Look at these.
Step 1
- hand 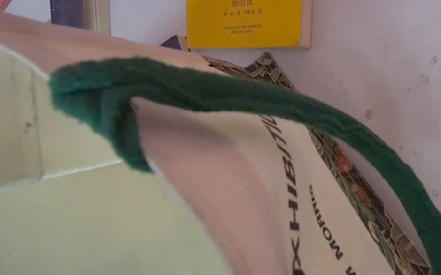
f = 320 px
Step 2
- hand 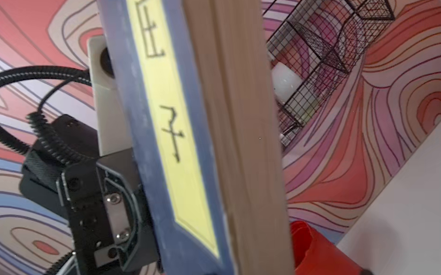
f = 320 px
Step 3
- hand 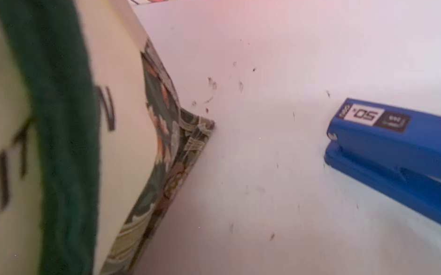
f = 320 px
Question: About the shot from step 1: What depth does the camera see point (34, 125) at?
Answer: That's 5 inches.

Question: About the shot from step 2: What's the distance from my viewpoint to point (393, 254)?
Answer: 21 inches or so.

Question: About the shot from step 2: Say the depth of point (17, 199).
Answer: It's about 26 inches away.

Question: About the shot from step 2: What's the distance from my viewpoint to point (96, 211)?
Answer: Roughly 9 inches from the viewpoint.

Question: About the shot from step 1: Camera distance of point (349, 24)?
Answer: It's about 10 inches away.

